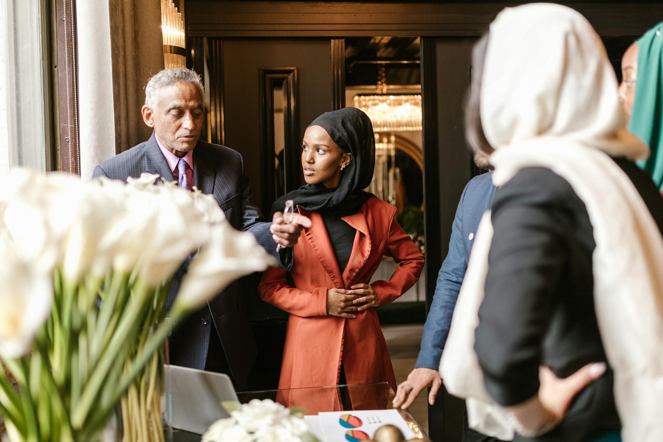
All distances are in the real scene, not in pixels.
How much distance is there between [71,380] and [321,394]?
904 mm

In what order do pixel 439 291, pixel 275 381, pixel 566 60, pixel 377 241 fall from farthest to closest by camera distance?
1. pixel 275 381
2. pixel 377 241
3. pixel 439 291
4. pixel 566 60

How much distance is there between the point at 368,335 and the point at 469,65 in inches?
84.1

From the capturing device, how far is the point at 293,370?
1975mm

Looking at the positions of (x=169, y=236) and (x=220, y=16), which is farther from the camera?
(x=220, y=16)

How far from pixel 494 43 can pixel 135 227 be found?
2.00ft

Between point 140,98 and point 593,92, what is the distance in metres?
1.80

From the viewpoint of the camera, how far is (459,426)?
3064 millimetres

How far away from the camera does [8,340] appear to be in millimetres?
597

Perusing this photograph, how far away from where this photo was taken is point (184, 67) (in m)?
2.65

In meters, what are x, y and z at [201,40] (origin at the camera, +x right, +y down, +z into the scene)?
(-0.75, -1.04, 3.25)

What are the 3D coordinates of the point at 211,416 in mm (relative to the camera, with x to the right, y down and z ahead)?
(-227, 371, 1077)

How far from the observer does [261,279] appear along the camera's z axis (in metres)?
2.07

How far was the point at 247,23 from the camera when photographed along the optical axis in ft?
10.8

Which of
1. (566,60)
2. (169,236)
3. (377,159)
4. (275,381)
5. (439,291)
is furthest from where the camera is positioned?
(377,159)

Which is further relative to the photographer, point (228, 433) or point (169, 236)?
point (228, 433)

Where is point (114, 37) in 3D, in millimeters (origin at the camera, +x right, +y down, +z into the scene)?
(-772, -652, 2020)

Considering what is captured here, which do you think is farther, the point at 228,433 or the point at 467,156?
the point at 467,156

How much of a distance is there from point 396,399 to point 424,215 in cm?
211

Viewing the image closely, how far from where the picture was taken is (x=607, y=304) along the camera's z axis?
0.81 metres

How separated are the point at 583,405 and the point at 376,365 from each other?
1219mm

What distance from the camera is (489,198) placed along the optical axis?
5.24ft

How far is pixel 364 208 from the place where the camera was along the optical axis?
2.18 metres
